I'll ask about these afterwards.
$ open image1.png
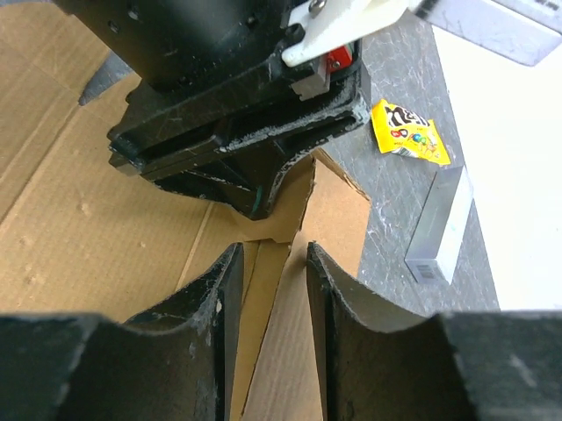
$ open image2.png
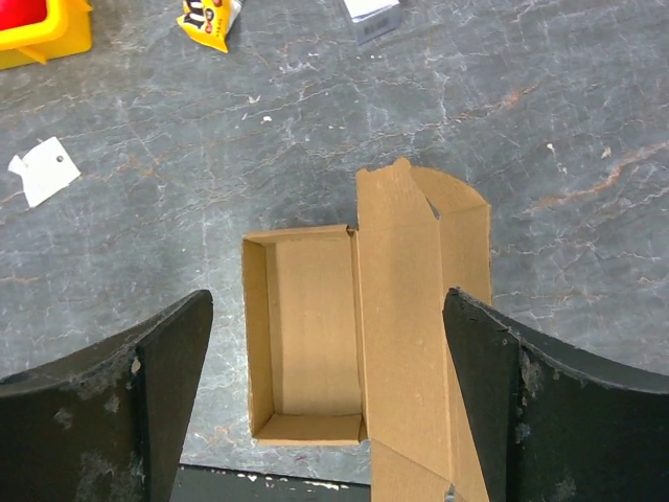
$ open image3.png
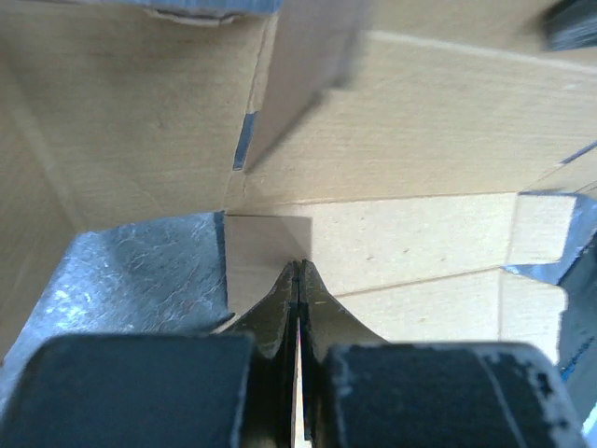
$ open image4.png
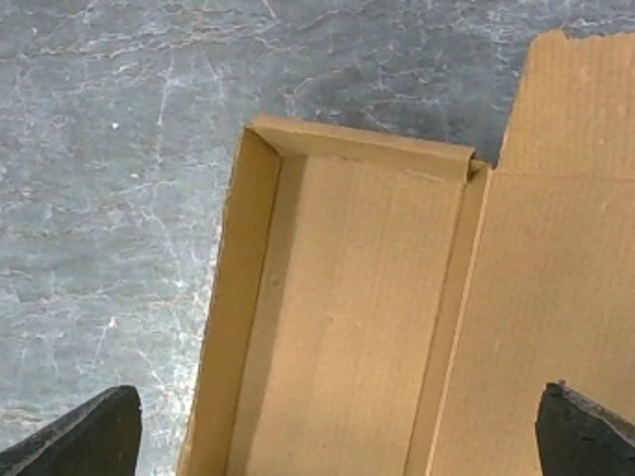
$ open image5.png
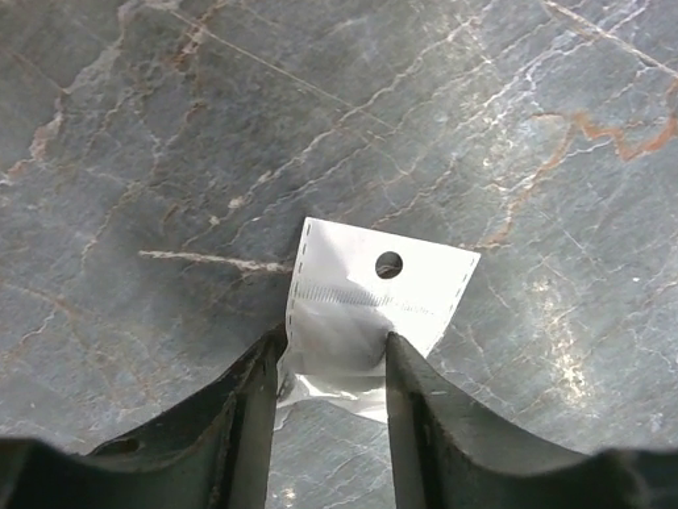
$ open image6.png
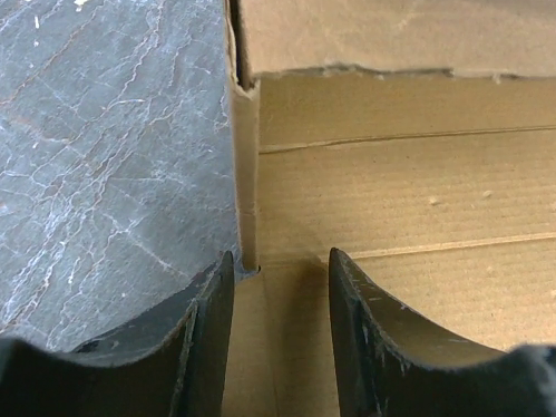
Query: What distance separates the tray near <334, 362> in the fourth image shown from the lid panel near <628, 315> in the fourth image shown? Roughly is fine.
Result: ~15 cm
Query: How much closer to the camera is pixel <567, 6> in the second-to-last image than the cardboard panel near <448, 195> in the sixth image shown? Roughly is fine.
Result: 5 cm
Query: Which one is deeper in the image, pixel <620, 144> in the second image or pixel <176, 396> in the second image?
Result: pixel <620, 144> in the second image
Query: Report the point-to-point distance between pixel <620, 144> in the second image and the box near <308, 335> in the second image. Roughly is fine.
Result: ~33 cm
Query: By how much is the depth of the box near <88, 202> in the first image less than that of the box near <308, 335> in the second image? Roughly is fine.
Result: 22 cm
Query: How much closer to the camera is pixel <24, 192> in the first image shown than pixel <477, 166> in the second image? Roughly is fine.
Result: 22 cm
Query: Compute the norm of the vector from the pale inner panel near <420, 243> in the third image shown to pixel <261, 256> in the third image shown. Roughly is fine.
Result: ~9 cm
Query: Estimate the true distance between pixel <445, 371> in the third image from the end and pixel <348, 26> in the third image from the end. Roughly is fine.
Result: ~16 cm
